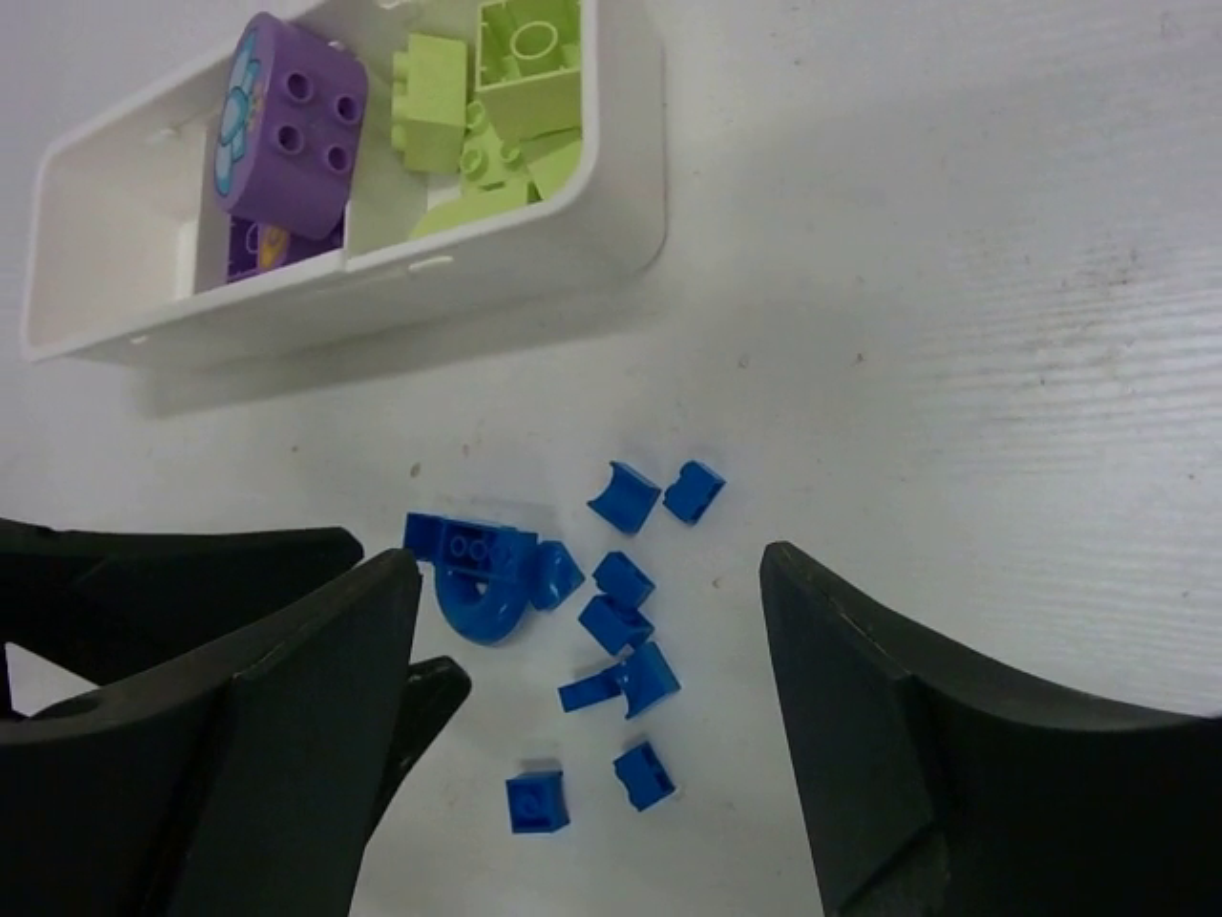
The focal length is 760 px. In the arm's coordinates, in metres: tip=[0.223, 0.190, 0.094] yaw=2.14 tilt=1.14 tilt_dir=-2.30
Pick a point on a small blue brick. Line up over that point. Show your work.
Small blue brick: pixel (617, 574)
Going straight down, the gripper lands at: (736, 575)
Error right in the image: about -0.034 m
Error up in the image: about 0.002 m
Image right, in the arm's axes = (cos(yaw), sin(yaw)) = (cos(2.14), sin(2.14)) = (-0.539, 0.842)
Image up, in the arm's axes = (-sin(yaw), cos(yaw)) = (-0.842, -0.539)
Move = error right * image right + error up * image up = -0.034 * (-0.539, 0.842) + 0.002 * (-0.842, -0.539) = (0.017, -0.030) m
Target = tip + move = (0.223, 0.190) + (0.017, -0.030) = (0.240, 0.160) m
Length of the move = sqrt(0.017^2 + (-0.030)^2) = 0.034 m
Lined up to begin with (within 0.02 m)? 0.034 >= 0.02, so no
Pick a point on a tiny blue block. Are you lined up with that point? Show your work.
Tiny blue block: pixel (537, 793)
Going straight down, the gripper lands at: (736, 575)
Error right in the image: about -0.066 m
Error up in the image: about -0.064 m
Image right, in the arm's axes = (cos(yaw), sin(yaw)) = (cos(2.14), sin(2.14)) = (-0.539, 0.842)
Image up, in the arm's axes = (-sin(yaw), cos(yaw)) = (-0.842, -0.539)
Move = error right * image right + error up * image up = -0.066 * (-0.539, 0.842) + (-0.064) * (-0.842, -0.539) = (0.089, -0.021) m
Target = tip + move = (0.223, 0.190) + (0.089, -0.021) = (0.312, 0.169) m
Length of the move = sqrt(0.089^2 + (-0.021)^2) = 0.091 m
Lined up (within 0.02 m)? 0.091 >= 0.02, so no
